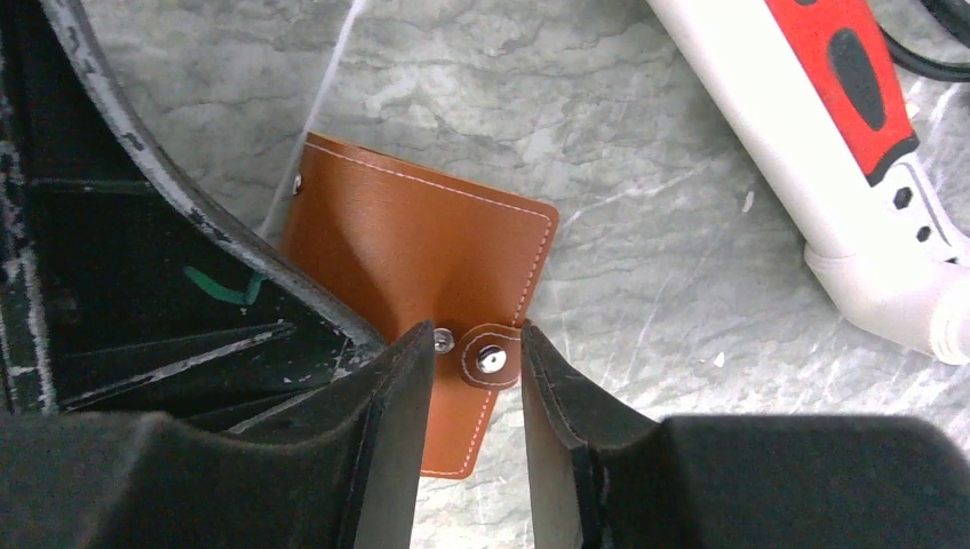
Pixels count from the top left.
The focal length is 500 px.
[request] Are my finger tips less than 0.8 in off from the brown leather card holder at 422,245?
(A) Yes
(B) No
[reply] B
